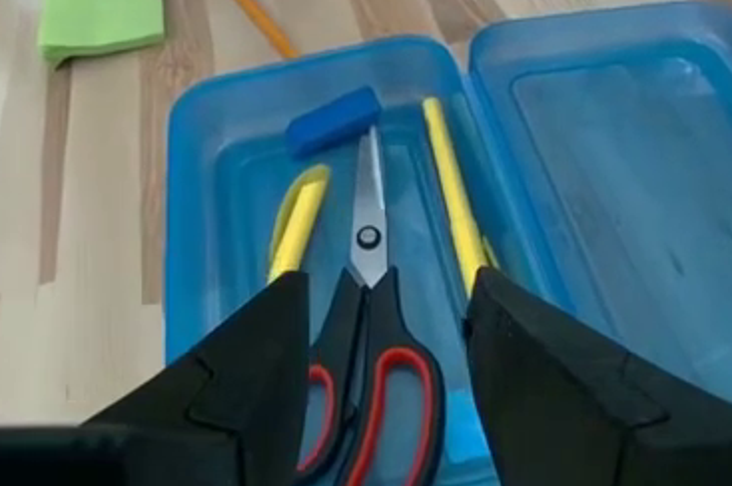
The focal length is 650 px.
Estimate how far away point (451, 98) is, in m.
0.318
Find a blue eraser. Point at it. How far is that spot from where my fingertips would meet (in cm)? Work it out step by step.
Where the fingertips would meet: at (391, 297), depth ≈ 10.9 cm
Blue eraser: at (332, 122), depth ≈ 32.8 cm
Forward = object depth - fingertip depth = 32.8 - 10.9 = 21.9 cm
Right of the fingertips ≈ -0.9 cm
Down from the fingertips ≈ -5.1 cm
Straight-line distance = √(forward² + right² + down²) = √(21.9² + (-0.9)² + (-5.1)²) = 22.5 cm
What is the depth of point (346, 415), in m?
0.249
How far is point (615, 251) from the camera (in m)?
0.276
